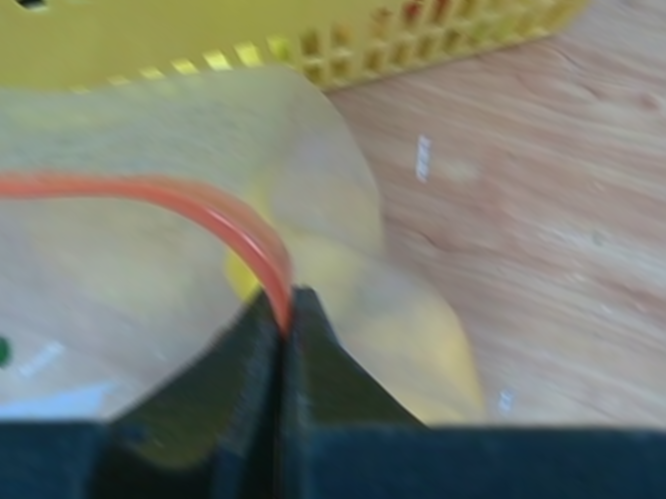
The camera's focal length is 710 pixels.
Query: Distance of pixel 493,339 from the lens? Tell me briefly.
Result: Depth: 396 mm.
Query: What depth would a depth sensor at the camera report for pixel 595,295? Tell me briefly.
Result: Close to 397 mm.
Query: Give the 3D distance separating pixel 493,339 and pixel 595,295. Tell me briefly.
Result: Estimated: 62 mm.
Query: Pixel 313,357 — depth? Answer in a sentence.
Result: That's 104 mm.
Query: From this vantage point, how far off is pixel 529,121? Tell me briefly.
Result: Maybe 415 mm.
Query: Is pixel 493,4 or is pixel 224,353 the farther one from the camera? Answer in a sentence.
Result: The farther one is pixel 493,4.
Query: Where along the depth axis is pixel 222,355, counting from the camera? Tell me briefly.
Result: Looks like 105 mm.
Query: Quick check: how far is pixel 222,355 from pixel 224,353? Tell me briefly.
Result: ~1 mm
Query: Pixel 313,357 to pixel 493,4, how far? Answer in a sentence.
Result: My estimate is 286 mm.
